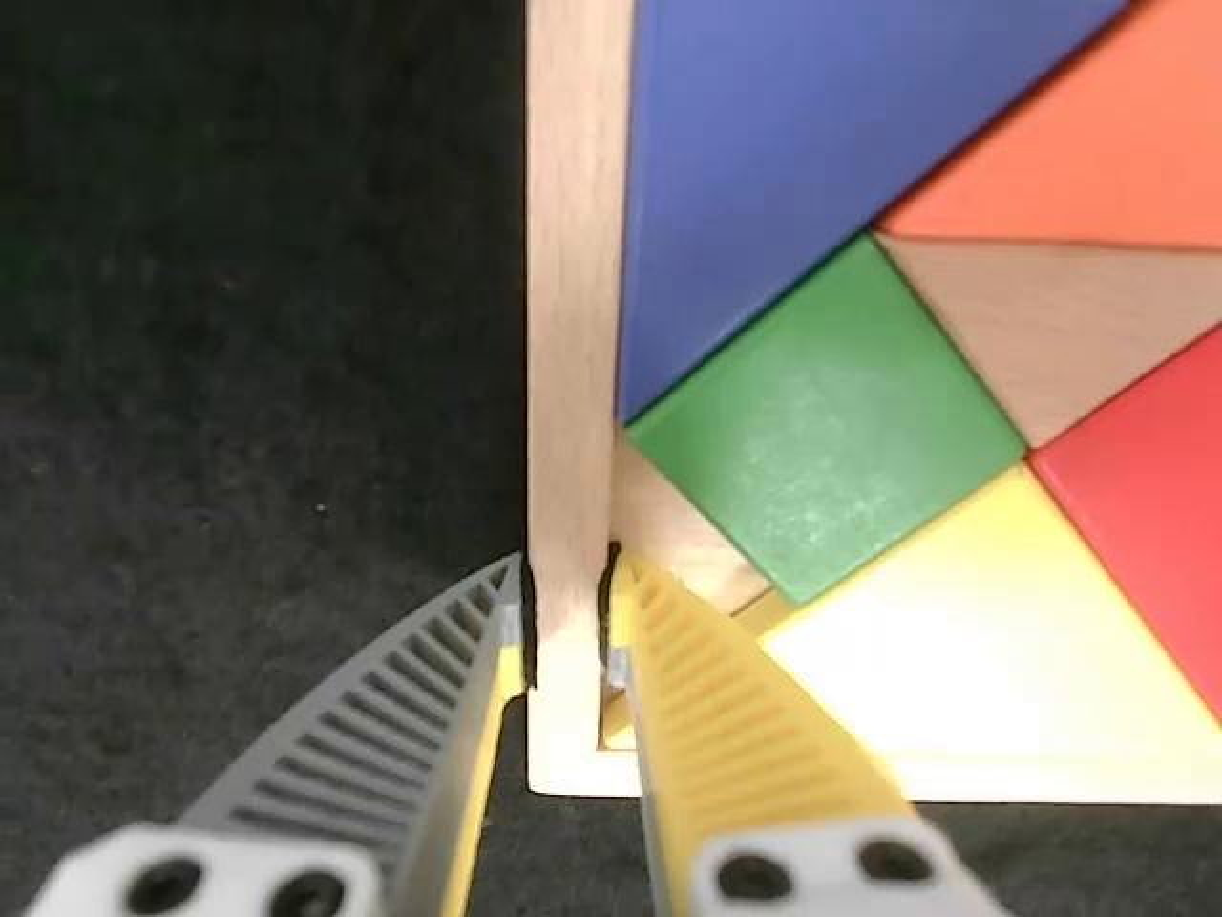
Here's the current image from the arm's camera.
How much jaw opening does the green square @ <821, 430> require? I'd estimate 3.4 centimetres.
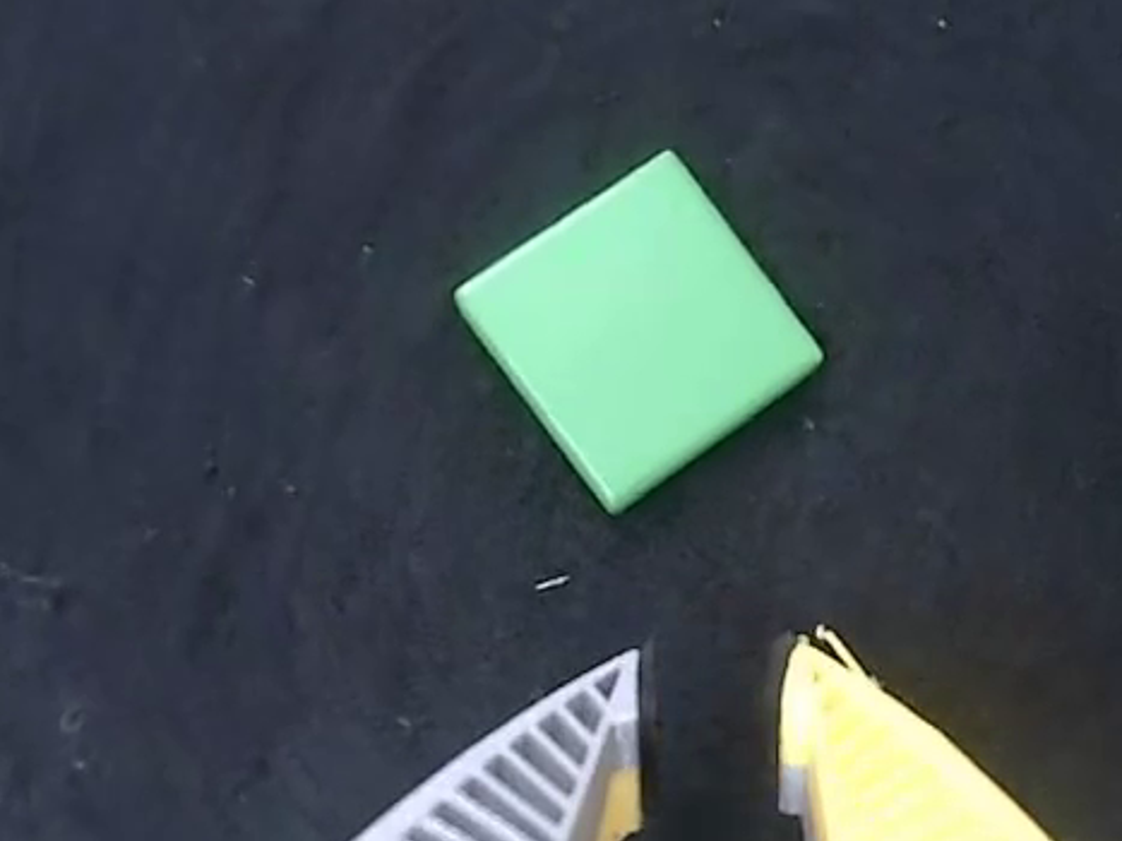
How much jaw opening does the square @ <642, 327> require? I'd estimate 3.5 centimetres.
